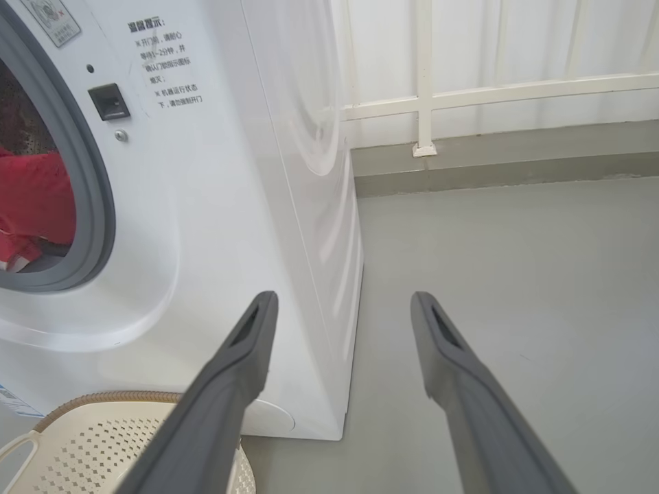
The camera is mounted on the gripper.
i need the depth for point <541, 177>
91.6cm
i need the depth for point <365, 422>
48.0cm
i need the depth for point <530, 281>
63.8cm
